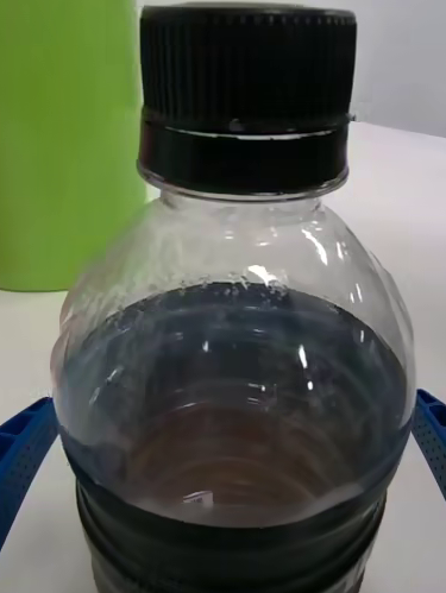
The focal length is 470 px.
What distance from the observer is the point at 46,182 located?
305 millimetres

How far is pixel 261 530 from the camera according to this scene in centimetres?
8.7

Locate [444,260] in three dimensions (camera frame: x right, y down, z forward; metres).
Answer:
(0.188, -0.030, 0.389)

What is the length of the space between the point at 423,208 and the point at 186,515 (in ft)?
1.580

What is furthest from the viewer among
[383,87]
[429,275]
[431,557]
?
[383,87]

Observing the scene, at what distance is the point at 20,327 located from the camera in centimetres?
31.2

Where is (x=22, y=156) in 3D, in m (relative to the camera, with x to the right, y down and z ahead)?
(-0.126, -0.088, 0.292)

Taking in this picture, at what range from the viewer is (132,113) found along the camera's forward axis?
0.329m

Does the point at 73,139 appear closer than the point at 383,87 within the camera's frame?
Yes

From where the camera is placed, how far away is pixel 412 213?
48.2 centimetres

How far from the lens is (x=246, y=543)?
0.288 feet

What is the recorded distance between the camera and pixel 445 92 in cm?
113.1

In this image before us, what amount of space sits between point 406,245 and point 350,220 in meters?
0.069

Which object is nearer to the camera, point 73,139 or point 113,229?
point 73,139

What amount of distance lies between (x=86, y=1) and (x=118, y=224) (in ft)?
0.478

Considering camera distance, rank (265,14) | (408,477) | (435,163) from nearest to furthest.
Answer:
(265,14) < (408,477) < (435,163)

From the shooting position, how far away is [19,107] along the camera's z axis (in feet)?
0.909

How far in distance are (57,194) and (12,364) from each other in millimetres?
113

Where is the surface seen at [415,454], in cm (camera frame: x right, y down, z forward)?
(9.2, 7.5, 22.2)

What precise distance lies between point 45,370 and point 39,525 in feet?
0.330

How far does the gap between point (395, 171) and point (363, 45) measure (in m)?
0.384

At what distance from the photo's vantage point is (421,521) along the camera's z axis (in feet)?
0.637

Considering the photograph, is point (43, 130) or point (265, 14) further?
point (43, 130)
